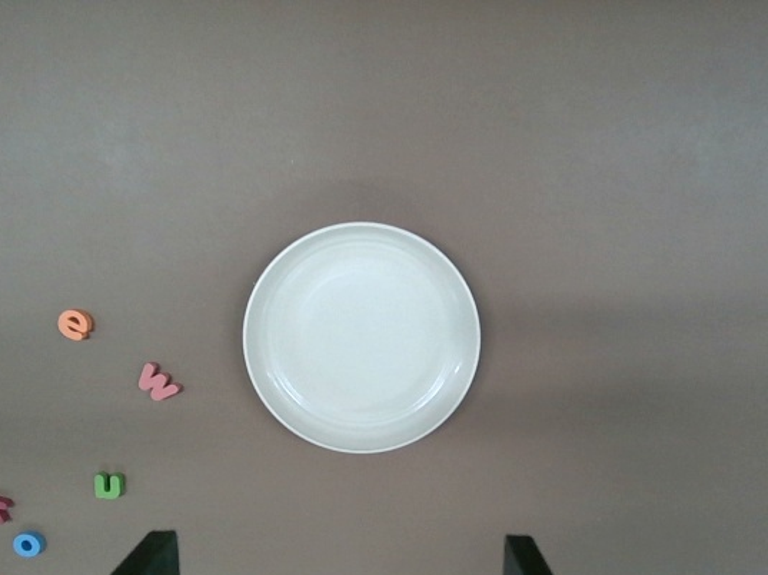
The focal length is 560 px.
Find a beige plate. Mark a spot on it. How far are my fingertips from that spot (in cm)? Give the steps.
Where the fingertips would meet: pixel (346, 547), depth ≈ 16.4 cm
Beige plate: pixel (362, 336), depth ≈ 48.3 cm
Ahead = object depth − fingertip depth = 48.3 − 16.4 = 31.9 cm
Right of the fingertips ≈ -0.7 cm
Down from the fingertips ≈ -6.7 cm
Total distance = √(ahead² + right² + down²) = √(31.9² + (-0.7)² + (-6.7)²) = 32.6 cm
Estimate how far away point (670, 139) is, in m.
0.45
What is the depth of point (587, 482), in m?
0.52
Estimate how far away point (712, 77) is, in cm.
44.4
